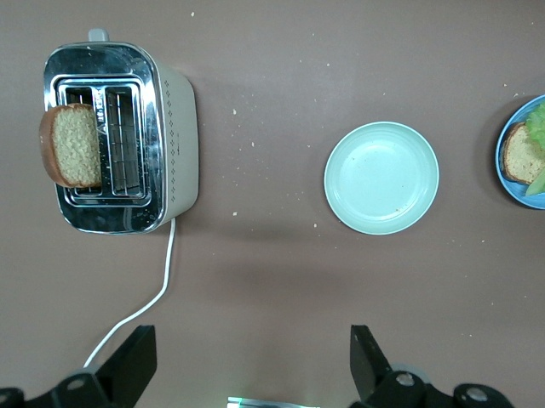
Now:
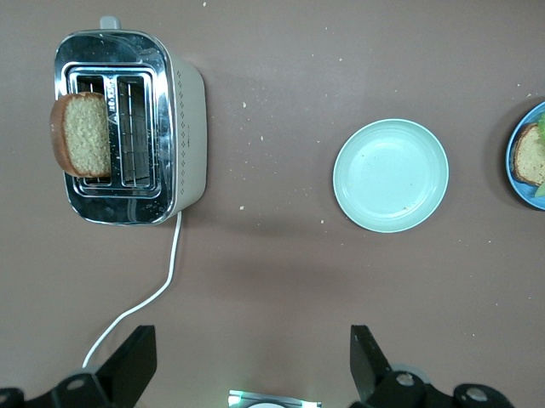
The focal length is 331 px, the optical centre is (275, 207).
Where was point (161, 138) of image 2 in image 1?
[150, 147]
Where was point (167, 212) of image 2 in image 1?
[158, 219]
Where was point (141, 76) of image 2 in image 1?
[129, 86]
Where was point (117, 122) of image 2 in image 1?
[106, 133]
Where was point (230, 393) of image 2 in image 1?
[228, 400]
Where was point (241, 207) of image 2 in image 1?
[234, 213]
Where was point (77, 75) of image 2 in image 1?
[66, 87]
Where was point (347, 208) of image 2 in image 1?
[340, 211]
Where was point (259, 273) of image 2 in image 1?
[254, 278]
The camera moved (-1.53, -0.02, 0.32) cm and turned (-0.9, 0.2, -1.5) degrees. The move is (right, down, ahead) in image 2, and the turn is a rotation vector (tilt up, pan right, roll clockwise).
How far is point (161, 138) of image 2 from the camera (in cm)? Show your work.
In image 1: (150, 147)
Lens distortion: small
With the camera's turn undone = (150, 147) rotated by (0.9, -0.2, 1.5) degrees = (150, 138)
Shift in x = 150 - 161 = -11 px
Pixels from centre = 150 - 275 = -125 px
Depth = (focal length * move right - pixels from centre * move ahead) / shift = (331 * (-1.53) - (-125) * 0.32) / (-11) = (-506.43 - (-40)) / (-11) = -466.43 / (-11) = 42.4 cm
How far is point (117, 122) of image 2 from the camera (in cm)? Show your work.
In image 1: (106, 133)
Lens distortion: small
With the camera's turn undone = (106, 133) rotated by (0.9, -0.2, 1.5) degrees = (106, 123)
Shift in x = 106 - 117 = -11 px
Pixels from centre = 106 - 275 = -169 px
Depth = (focal length * move right - pixels from centre * move ahead) / shift = (331 * (-1.53) - (-169) * 0.32) / (-11) = (-506.43 - (-54.08)) / (-11) = -452.35 / (-11) = 41.1 cm
